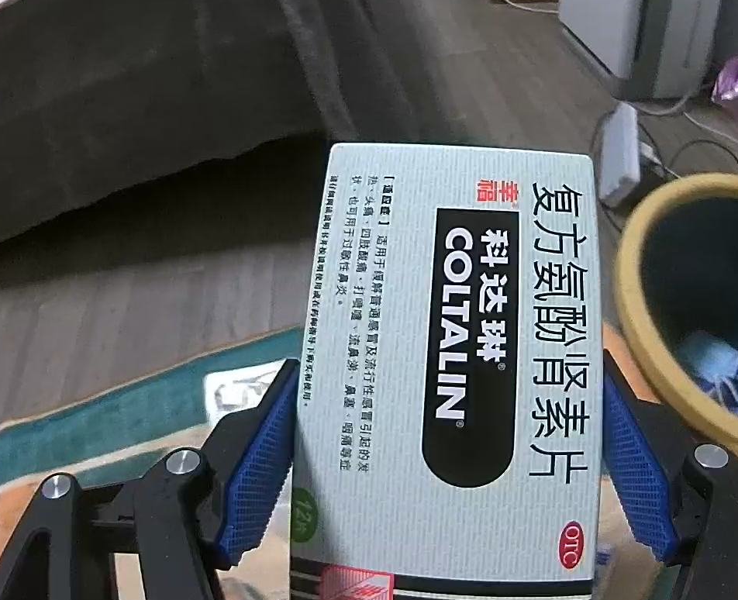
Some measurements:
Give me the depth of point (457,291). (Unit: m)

0.107 metres.

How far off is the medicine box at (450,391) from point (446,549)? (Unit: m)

0.036 metres.

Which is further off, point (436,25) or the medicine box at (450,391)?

Point (436,25).

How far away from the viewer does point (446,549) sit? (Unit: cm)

9.4 centimetres.

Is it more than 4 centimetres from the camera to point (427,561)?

Yep.

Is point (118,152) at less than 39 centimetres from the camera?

Nope.

